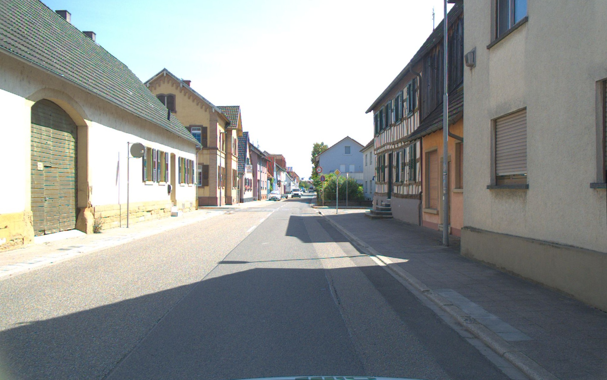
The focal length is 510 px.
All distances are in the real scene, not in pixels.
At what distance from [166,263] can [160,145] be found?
16689mm

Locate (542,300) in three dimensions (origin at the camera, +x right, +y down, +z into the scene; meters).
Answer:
(3.18, 1.46, 6.93)

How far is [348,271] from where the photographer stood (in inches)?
383

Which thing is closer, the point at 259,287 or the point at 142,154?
the point at 259,287

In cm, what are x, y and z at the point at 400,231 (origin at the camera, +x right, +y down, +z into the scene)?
(320, 148, 1779)

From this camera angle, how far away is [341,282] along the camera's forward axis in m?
8.48

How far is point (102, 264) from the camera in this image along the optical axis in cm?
1042

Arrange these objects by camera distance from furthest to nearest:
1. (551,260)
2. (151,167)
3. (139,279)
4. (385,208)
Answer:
(385,208) > (151,167) > (139,279) > (551,260)

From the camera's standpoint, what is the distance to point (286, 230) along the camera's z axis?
1977 cm

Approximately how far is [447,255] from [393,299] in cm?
480

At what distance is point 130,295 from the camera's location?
24.1 feet

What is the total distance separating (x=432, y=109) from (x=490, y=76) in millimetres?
9779

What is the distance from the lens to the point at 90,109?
56.2ft

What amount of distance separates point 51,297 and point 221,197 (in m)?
39.2

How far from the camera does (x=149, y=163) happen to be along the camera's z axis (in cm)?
2475

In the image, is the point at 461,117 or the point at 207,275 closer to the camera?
the point at 207,275

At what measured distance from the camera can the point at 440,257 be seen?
11.3 meters

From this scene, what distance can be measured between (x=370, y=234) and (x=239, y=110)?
132ft

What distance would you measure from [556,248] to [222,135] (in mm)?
44473

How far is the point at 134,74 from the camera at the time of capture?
35.9 m

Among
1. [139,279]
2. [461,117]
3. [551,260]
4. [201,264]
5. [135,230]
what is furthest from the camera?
[135,230]

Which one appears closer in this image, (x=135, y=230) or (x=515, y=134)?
(x=515, y=134)

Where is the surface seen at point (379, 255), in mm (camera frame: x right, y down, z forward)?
(1679, 1537, 12046)
